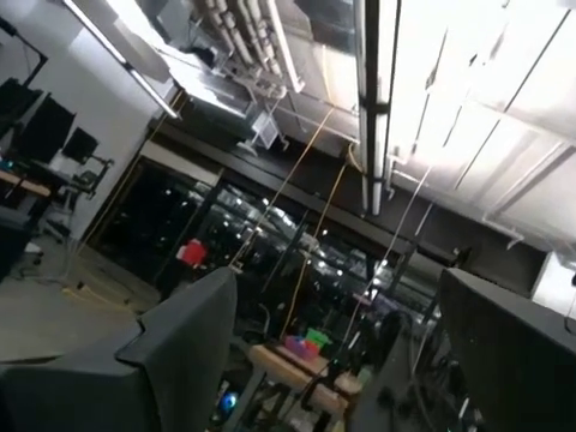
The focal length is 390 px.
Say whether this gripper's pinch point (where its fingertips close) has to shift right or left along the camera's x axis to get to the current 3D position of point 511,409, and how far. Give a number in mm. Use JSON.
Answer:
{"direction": "right", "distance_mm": 28}

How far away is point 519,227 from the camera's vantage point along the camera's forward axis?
430.8 centimetres

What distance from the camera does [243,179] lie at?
5399mm

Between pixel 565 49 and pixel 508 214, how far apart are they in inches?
96.41

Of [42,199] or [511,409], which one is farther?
[42,199]

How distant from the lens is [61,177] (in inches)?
148.29

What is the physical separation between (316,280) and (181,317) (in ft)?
15.917

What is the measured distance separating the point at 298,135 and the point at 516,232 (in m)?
2.995

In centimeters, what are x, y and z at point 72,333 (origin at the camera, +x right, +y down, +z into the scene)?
(-169.0, 92.1, 311.4)

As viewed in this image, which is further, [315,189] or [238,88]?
[315,189]

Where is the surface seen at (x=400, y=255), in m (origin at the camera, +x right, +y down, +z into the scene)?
(1.414, 0.491, 4.825)

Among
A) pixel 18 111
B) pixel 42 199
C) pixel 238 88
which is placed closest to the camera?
pixel 18 111

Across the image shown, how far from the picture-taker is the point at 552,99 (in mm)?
2517

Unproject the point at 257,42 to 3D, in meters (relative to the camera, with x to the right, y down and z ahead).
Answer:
(-0.276, -1.585, 3.577)

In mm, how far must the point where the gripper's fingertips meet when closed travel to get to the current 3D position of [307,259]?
4870

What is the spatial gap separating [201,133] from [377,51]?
4235mm

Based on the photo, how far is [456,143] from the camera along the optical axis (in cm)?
358.7

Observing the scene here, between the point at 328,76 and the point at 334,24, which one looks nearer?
the point at 334,24

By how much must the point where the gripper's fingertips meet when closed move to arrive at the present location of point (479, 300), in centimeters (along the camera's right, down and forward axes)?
(2.7, -0.1, -2.5)

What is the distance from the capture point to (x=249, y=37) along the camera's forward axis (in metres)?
3.619

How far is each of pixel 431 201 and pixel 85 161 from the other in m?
4.060

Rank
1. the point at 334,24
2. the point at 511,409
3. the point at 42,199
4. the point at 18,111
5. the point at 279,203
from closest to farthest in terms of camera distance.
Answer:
the point at 511,409
the point at 334,24
the point at 18,111
the point at 42,199
the point at 279,203

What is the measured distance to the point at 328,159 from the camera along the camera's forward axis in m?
5.338

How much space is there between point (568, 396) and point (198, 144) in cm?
582.6

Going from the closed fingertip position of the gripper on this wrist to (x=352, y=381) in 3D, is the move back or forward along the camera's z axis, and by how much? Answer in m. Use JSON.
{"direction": "forward", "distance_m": 1.975}

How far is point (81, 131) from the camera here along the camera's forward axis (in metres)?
3.891

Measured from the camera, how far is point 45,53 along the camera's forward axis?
12.870 ft
